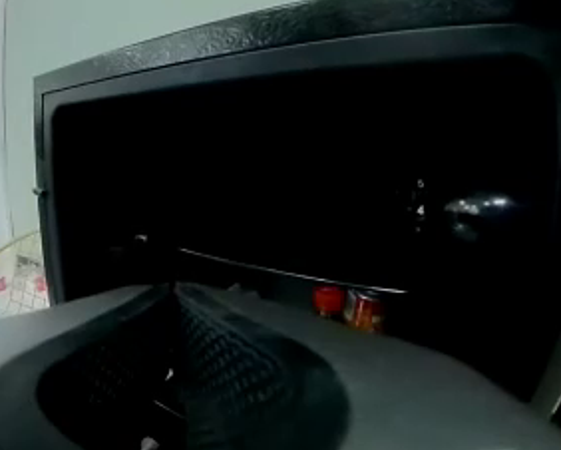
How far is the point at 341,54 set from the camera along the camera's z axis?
5.19 inches

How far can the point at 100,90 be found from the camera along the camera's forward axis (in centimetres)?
17.7

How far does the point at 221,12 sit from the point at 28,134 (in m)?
0.81

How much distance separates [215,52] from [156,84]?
47mm

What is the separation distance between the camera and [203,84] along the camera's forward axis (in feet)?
0.51

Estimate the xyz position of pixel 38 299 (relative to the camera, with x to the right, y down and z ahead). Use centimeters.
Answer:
(-81.4, 32.4, 85.8)

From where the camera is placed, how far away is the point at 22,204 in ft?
2.87

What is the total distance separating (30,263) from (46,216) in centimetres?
107.9

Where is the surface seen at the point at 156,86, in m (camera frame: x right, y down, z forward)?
(-0.075, -0.086, 0.163)

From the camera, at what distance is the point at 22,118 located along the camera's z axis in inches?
29.91

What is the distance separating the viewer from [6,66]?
68.9 cm

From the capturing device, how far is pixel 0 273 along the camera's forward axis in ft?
2.76

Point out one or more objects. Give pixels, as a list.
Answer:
- dark glossy form (464, 214)

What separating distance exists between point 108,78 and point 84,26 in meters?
0.87

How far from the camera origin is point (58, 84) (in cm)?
18.6
